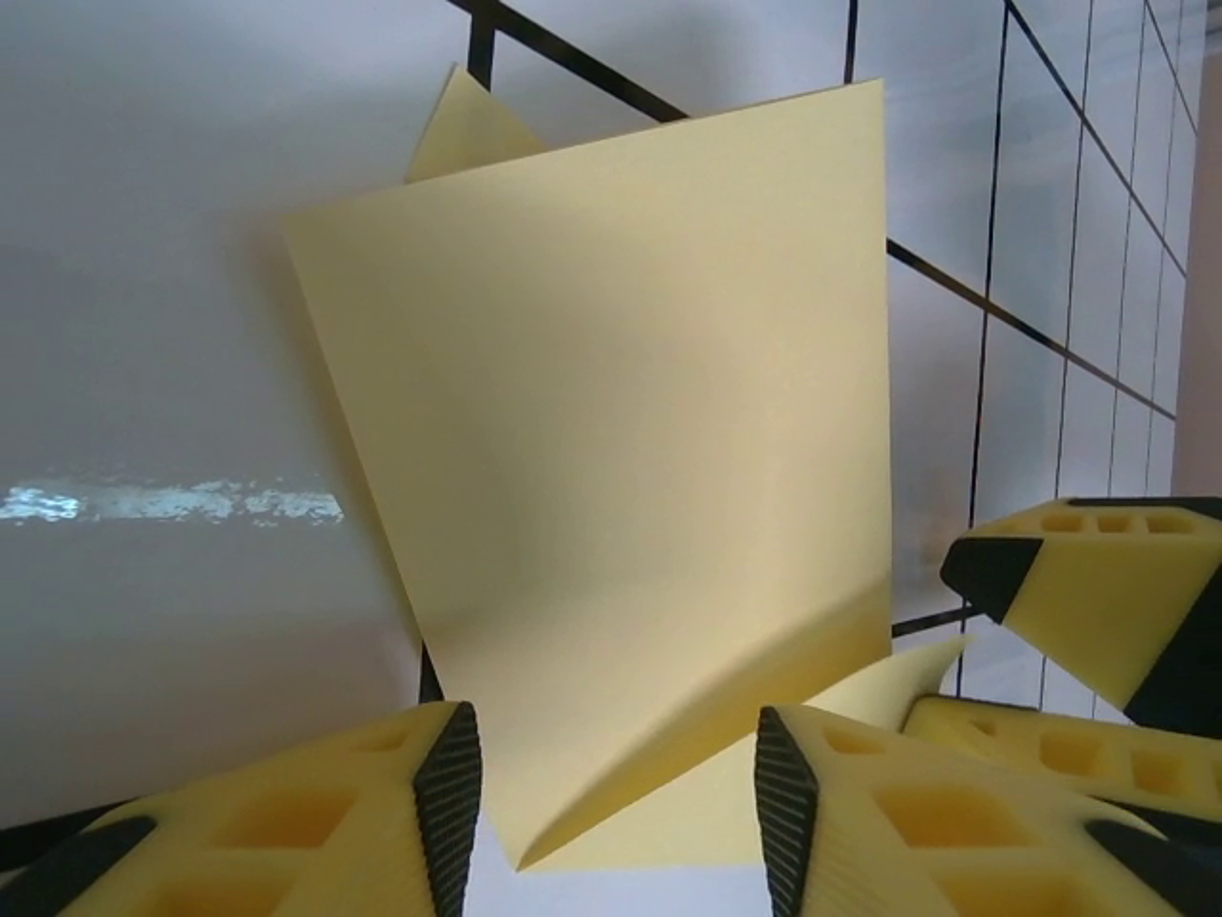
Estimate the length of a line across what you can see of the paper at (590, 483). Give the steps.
Real span ≈ 11.0 cm
Edge pixels: (583, 145), (599, 869)
Span in pixels = √((599 - 583)² + (869 - 145)²) = 724 px
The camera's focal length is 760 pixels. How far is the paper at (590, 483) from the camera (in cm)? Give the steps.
Depth = focal length · real span / span in pixels = 760 · 11.0 / 724 = 11.5 cm
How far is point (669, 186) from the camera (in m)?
0.105
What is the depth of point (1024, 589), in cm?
20.2
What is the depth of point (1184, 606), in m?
0.186
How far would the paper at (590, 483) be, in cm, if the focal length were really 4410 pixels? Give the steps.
Depth = focal length · real span / span in pixels = 4410 · 11.0 / 724 = 67.0 cm
